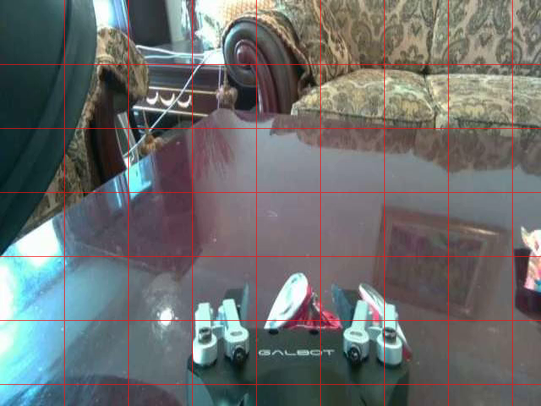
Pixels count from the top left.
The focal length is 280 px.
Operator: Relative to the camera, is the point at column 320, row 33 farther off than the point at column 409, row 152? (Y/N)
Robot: Y
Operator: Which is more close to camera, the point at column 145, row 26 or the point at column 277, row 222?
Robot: point at column 277, row 222
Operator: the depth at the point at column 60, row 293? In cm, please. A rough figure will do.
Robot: 29
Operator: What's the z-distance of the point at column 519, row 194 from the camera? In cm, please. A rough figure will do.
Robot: 41
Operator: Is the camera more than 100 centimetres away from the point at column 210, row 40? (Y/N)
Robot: Y
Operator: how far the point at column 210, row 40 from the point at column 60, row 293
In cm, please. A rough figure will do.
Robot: 160
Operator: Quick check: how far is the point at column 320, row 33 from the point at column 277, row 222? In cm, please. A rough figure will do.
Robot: 102
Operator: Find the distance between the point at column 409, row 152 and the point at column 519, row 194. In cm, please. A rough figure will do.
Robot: 18
